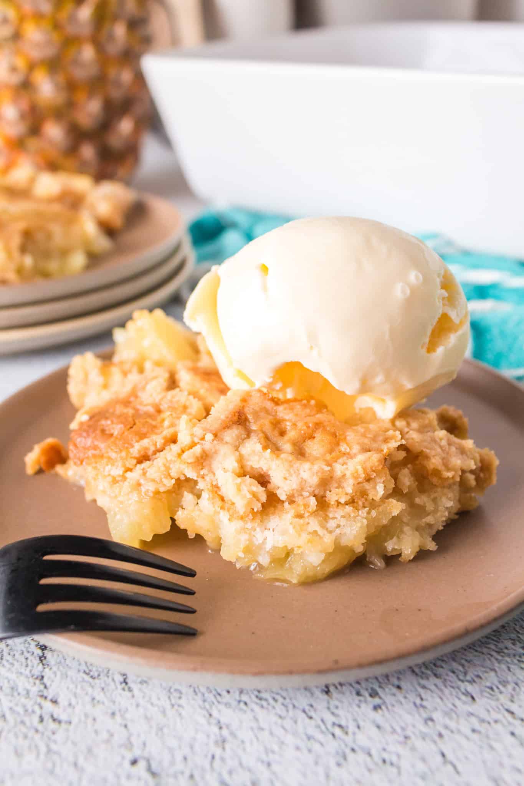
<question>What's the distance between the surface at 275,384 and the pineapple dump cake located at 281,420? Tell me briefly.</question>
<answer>I'd say 14 mm.</answer>
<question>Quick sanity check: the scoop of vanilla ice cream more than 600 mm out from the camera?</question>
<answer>Nope.</answer>
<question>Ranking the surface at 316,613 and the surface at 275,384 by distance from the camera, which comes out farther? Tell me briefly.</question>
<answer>The farther one is the surface at 275,384.</answer>
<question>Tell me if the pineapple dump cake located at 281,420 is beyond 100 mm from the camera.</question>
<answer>Yep.</answer>
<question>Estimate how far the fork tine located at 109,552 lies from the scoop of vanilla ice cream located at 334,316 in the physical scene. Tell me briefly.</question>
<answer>Somewhere around 75 mm.</answer>
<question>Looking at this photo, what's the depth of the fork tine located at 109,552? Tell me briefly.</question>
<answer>Close to 265 mm.</answer>
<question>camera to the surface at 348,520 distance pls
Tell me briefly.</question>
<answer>The surface at 348,520 sits about 267 mm away.</answer>
